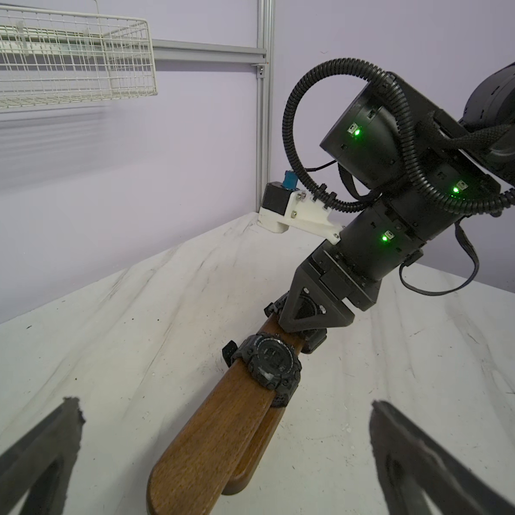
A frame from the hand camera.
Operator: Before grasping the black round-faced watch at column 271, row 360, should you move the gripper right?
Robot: yes
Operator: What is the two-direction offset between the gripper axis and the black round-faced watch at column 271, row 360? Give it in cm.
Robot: Right 4.2 cm / down 12.8 cm.
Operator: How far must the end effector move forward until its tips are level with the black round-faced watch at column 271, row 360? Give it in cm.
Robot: Approximately 14.7 cm.
